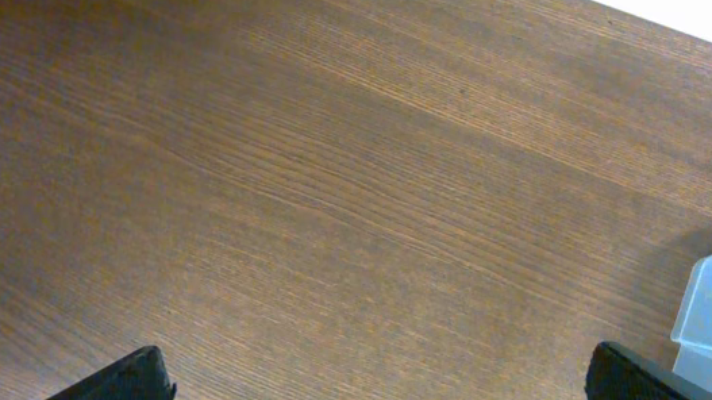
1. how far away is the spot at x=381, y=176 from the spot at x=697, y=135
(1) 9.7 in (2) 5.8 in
1
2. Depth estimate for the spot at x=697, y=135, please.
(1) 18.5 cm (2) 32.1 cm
2
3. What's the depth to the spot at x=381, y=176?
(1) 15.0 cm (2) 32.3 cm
2
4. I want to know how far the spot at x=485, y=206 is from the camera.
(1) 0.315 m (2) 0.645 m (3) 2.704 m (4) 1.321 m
1
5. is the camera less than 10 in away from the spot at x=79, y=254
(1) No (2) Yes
1
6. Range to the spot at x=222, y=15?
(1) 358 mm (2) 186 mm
1
